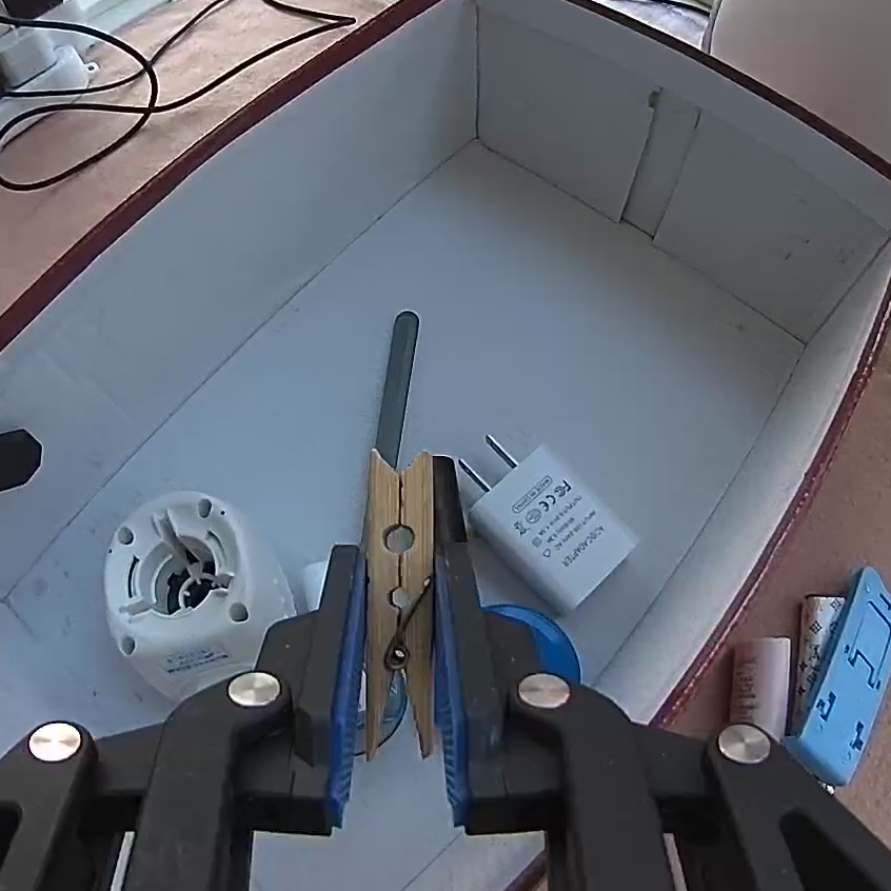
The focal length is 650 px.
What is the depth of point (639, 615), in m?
0.204
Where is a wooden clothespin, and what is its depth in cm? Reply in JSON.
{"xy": [396, 552], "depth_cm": 12.5}
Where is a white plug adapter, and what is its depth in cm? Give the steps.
Pixel: (554, 536)
Opposite edges: (498, 555), (577, 476)
Size in pixels = sqrt((577 - 498)^2 + (555 - 476)^2) = 112 px
Real size: about 3.6 cm
Depth = focal length * real size / size in pixels = 650 * 3.6 / 112 = 20.9 cm
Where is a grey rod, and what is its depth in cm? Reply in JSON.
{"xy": [398, 383], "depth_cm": 24.5}
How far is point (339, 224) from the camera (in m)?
0.262
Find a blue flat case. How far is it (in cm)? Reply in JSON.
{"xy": [849, 678], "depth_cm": 17.0}
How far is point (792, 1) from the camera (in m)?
0.219
